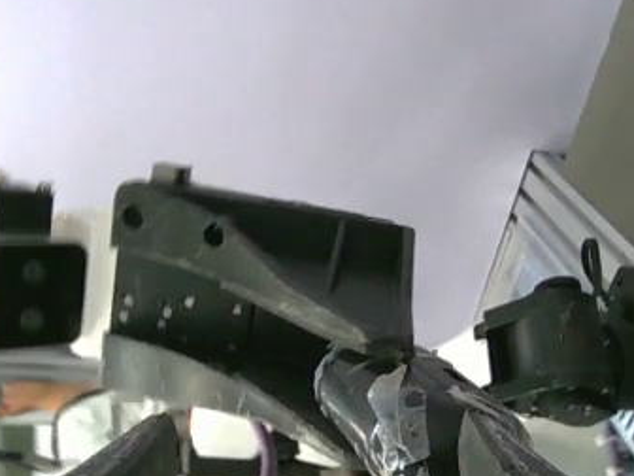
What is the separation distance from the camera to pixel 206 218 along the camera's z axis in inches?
9.19

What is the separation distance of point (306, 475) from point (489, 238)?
346 mm

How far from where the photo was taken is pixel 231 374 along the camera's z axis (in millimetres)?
228

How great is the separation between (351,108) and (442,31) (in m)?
0.107

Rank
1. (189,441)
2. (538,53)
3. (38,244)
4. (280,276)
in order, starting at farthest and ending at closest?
(538,53) → (189,441) → (38,244) → (280,276)

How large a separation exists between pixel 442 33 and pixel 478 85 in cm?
6.6

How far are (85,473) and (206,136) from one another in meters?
0.622

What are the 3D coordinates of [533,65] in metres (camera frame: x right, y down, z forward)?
(0.209, -0.165, 0.729)

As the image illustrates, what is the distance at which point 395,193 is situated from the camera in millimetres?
775

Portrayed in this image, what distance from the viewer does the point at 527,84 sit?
73.8 cm

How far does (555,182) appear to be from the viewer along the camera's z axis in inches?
28.56

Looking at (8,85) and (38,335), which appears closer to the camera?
(38,335)

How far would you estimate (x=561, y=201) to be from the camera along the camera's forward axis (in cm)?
71.5

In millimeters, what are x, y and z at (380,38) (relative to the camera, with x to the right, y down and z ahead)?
(58, -178, 693)

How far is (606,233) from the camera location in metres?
0.637

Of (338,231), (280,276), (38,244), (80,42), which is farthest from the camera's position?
(80,42)

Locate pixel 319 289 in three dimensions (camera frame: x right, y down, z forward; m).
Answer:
(0.001, 0.015, 0.212)

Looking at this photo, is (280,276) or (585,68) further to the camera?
(585,68)

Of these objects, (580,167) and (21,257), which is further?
(580,167)

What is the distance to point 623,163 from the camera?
62.6 centimetres

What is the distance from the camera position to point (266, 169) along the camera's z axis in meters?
0.736

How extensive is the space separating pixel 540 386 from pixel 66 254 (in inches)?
11.99

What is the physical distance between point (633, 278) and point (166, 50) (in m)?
0.437
